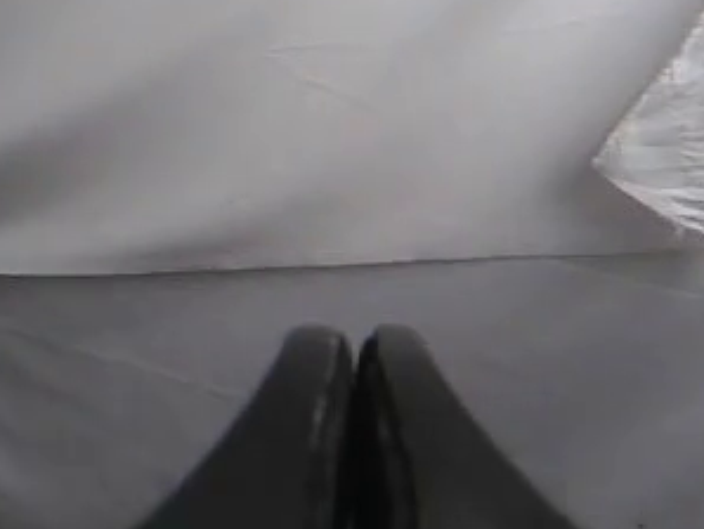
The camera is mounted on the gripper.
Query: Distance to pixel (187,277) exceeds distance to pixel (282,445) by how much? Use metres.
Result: Looks like 1.195 meters.
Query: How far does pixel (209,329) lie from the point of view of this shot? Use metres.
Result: It's about 1.304 meters away.
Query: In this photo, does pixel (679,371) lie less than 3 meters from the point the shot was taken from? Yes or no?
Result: yes
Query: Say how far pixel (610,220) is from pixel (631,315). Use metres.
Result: approx 0.108 meters
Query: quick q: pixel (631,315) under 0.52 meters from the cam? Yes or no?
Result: no
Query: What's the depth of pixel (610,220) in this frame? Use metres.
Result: That's 1.121 meters.
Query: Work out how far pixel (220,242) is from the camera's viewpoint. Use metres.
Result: Its depth is about 1.248 meters.
